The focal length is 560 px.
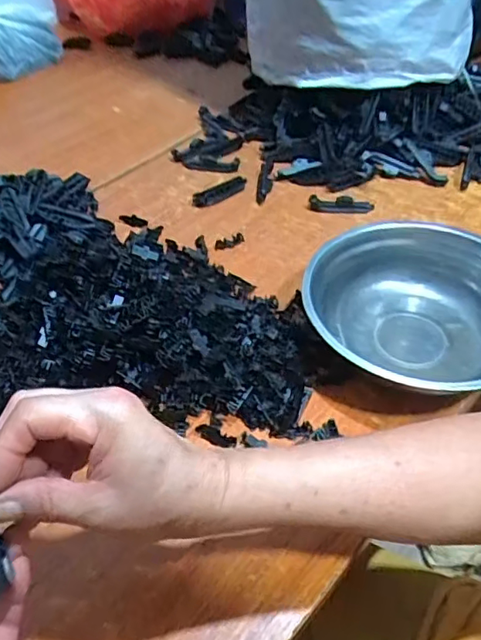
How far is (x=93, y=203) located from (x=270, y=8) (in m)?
0.32

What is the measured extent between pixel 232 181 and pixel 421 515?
49.6 cm

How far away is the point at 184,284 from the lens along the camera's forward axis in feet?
1.70

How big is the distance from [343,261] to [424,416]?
0.562ft

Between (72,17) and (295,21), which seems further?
(72,17)

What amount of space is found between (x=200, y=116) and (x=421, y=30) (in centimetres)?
31.6

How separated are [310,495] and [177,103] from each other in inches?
29.75

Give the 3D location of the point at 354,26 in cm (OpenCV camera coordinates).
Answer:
(13.2, -34.1, 67.1)

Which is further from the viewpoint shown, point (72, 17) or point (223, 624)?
point (72, 17)

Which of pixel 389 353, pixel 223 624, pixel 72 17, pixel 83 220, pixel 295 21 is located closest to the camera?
pixel 223 624

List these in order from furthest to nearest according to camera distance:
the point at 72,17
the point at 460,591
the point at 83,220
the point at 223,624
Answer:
1. the point at 72,17
2. the point at 83,220
3. the point at 460,591
4. the point at 223,624

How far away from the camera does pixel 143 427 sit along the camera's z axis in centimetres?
28.4

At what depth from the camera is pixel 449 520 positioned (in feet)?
1.03

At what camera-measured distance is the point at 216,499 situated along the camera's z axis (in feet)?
0.95

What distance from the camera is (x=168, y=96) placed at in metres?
0.93

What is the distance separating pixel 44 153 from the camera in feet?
2.76

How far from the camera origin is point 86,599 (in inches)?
14.51

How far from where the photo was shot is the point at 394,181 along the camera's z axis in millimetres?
727

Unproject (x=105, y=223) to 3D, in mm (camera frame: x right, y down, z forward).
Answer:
(-156, -111, 649)

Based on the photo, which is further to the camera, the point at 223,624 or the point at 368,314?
the point at 368,314

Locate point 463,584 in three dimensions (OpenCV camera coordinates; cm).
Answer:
(18.6, 22.1, 46.2)

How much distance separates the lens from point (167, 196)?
0.72 metres

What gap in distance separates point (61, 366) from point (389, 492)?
30.1cm
